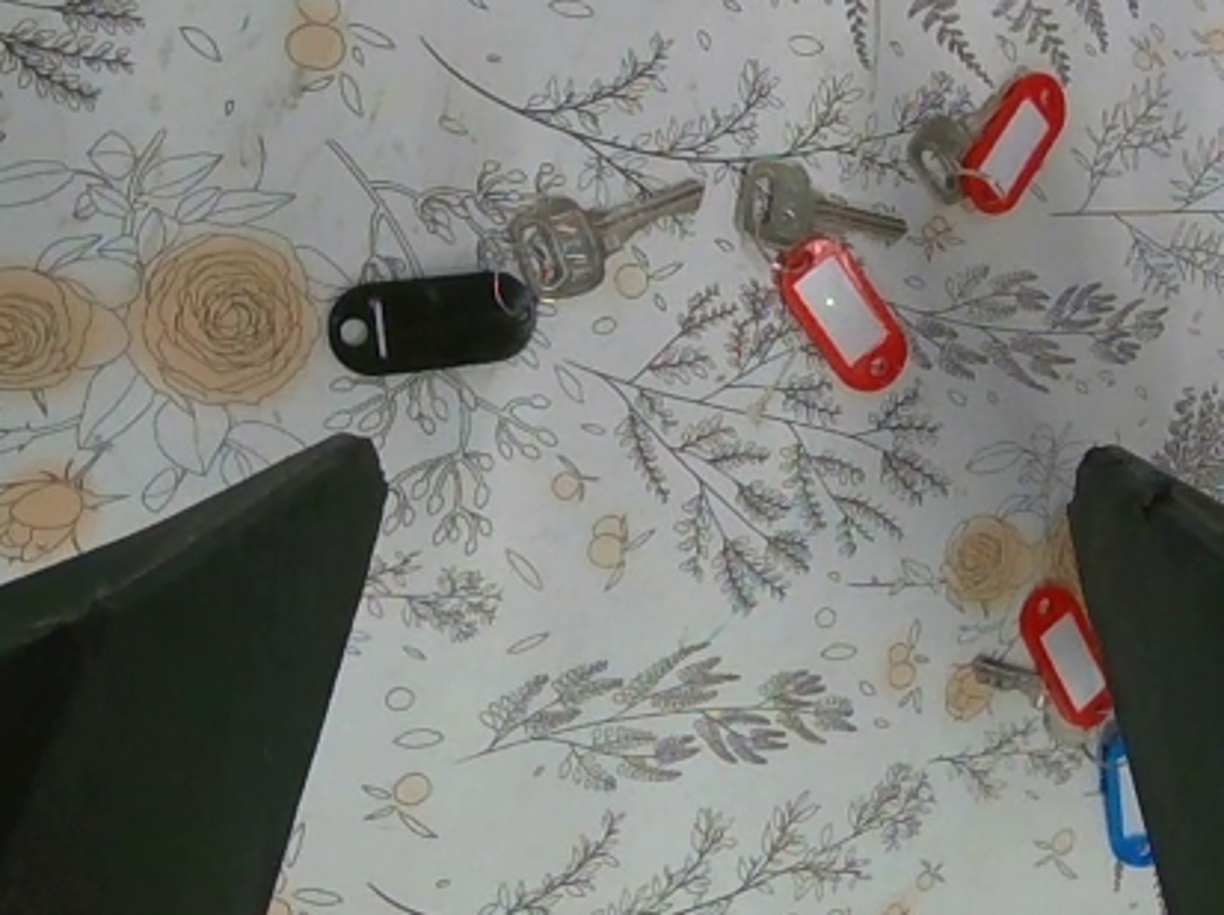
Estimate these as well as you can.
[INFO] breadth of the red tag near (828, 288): 2 centimeters
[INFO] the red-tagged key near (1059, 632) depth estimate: 36 centimeters
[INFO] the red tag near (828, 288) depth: 32 centimeters
